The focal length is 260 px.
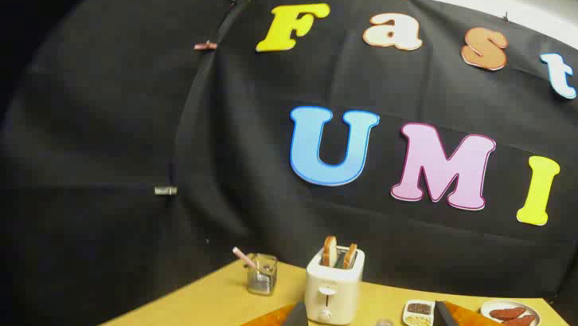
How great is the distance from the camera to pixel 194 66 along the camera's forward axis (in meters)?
0.998

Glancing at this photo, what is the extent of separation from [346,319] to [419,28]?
117.1 cm

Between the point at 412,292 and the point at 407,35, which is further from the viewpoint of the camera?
the point at 407,35

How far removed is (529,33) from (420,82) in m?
0.743

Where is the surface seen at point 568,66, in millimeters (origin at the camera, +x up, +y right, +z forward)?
(651, 1226, 617)

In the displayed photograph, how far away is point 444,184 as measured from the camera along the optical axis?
2.439 feet

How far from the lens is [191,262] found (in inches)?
37.50

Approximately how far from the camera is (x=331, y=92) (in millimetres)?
899

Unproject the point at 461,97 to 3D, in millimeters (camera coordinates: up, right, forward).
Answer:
(299, 588, 767)

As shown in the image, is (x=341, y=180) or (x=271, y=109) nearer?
(x=341, y=180)

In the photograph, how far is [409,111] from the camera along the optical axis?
2.664ft

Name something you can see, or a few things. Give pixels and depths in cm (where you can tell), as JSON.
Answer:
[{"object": "clear glass holder", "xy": [262, 273]}, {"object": "white toaster", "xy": [333, 290], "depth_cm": 46.3}]

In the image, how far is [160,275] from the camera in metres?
0.846

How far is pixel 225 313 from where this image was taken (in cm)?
50.0

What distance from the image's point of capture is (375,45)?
0.880 meters

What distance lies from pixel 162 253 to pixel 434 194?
1023 millimetres

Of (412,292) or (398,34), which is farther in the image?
(398,34)

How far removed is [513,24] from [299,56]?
3.349ft
